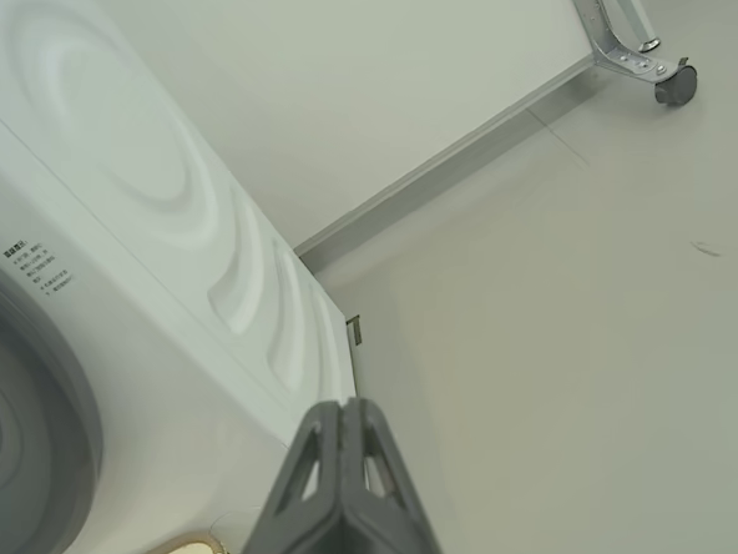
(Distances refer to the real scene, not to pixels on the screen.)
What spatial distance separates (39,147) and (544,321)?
575 millimetres

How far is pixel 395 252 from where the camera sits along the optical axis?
3.651 feet

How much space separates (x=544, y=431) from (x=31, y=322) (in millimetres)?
490

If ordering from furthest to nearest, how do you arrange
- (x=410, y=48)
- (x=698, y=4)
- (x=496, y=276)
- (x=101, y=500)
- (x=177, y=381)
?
(x=698, y=4) > (x=410, y=48) > (x=496, y=276) > (x=101, y=500) > (x=177, y=381)

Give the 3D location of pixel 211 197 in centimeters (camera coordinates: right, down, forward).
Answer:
(-17.7, -8.8, 69.7)

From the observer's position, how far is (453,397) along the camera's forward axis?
747mm

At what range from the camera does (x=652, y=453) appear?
0.551 meters

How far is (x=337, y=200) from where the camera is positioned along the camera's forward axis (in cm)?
113.4

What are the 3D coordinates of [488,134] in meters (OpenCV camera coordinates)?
(0.210, -0.250, 1.125)

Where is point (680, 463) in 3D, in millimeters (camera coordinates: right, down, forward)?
(271, 163, 529)

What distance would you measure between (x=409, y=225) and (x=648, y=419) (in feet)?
2.171

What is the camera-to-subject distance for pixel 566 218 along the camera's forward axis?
90.3cm

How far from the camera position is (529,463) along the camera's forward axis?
613 mm

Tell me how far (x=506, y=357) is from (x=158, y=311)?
0.433m

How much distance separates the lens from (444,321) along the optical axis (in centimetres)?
88.0

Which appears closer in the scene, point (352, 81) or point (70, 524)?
point (70, 524)

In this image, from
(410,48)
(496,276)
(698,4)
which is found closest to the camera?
(496,276)

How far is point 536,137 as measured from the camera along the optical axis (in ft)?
3.752

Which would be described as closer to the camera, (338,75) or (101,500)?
(101,500)

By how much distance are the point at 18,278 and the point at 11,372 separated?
7.2 cm

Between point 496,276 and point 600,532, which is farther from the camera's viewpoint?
point 496,276

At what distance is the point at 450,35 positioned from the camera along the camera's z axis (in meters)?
1.036

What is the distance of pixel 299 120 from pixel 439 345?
466mm
